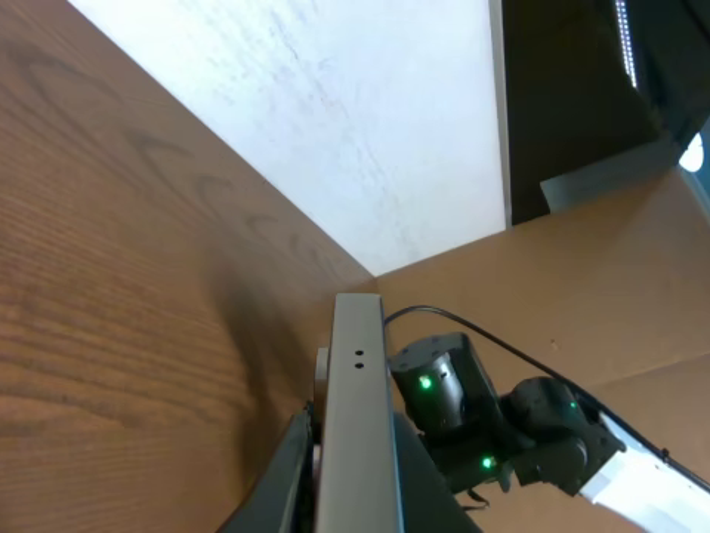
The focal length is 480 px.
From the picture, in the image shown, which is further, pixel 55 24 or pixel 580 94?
pixel 580 94

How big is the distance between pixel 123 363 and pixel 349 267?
76.4cm

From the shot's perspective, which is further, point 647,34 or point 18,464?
point 647,34

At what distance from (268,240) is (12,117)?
1.235 feet

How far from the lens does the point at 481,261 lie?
46.84 inches

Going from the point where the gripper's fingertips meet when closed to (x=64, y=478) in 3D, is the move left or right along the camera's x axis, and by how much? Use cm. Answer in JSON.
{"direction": "left", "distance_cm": 15.9}

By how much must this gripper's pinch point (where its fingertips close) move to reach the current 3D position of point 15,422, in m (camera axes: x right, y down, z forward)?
(-0.175, 0.046, 0.152)

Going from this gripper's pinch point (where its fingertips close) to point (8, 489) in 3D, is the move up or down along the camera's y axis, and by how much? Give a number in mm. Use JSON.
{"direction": "down", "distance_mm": 74}

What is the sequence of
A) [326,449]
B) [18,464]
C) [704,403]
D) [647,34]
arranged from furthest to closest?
[704,403]
[647,34]
[18,464]
[326,449]

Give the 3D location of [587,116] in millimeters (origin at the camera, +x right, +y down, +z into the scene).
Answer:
(415, -267, 844)

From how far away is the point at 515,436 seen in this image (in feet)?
1.190

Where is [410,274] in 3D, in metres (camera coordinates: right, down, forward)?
(0.145, 0.021, 1.256)

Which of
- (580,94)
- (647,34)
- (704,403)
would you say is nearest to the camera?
(647,34)

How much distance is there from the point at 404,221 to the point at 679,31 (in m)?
0.560

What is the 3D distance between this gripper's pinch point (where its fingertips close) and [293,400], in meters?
0.500

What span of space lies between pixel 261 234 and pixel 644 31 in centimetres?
61.8

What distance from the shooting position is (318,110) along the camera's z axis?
636 millimetres

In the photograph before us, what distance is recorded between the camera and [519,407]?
38.1 centimetres

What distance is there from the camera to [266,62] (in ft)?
1.774

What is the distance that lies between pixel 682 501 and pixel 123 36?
24.81 inches

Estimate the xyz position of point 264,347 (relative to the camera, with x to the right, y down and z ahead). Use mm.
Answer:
(-102, 91, 545)

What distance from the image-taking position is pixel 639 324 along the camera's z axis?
1018 mm

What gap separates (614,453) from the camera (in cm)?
35.1

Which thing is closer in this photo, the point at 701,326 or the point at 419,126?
the point at 419,126

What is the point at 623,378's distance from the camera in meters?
1.003

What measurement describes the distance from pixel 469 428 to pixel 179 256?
0.296 metres

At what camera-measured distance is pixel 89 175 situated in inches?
14.41
